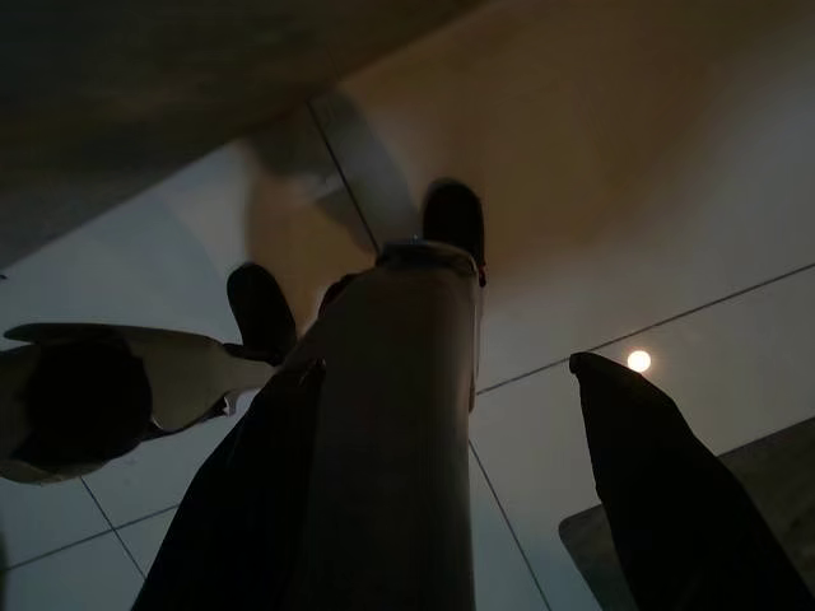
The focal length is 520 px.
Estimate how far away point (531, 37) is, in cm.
52.1
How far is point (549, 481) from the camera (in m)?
0.650
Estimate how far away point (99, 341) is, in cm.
35.1
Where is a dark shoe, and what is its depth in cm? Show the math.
Location: (261, 312)
Edges: (233, 315), (292, 315)
Apparent span = 292 - 233 = 59 px
True span ~ 6.8 cm
Distance = focal length * true span / apparent span = 520 * 6.8 / 59 = 59.9 cm
